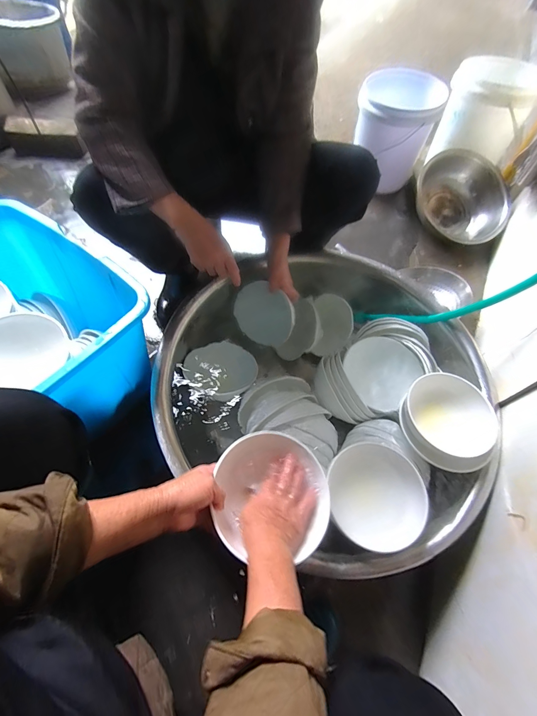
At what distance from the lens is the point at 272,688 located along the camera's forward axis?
0.882 feet

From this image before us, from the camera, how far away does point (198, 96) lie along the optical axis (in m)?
0.576

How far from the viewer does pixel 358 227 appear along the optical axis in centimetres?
119.8

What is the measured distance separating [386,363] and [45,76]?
1.926 meters

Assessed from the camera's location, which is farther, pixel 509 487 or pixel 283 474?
pixel 509 487

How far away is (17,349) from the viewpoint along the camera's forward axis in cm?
57.7

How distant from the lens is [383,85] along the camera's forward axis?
1.112 meters

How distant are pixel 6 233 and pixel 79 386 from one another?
39.8cm

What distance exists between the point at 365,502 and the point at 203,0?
0.852m

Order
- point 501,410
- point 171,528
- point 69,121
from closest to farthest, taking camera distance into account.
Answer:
point 171,528 < point 501,410 < point 69,121

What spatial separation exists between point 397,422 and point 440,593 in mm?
347

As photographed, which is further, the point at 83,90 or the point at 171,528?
the point at 83,90

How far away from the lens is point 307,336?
0.766 metres

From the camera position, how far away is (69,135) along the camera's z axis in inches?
50.41

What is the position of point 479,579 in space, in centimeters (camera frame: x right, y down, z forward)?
(35.4, 37.2, 53.5)

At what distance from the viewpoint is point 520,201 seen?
113.0 cm

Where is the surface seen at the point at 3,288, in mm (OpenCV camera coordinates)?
(-532, -139, 638)

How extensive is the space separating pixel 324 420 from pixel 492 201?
3.323ft

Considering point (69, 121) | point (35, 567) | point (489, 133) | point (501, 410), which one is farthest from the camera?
point (69, 121)

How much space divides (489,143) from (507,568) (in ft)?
4.468

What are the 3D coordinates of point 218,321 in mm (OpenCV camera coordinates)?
(-123, -89, 779)

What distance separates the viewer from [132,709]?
285 mm

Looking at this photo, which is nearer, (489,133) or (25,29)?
(489,133)
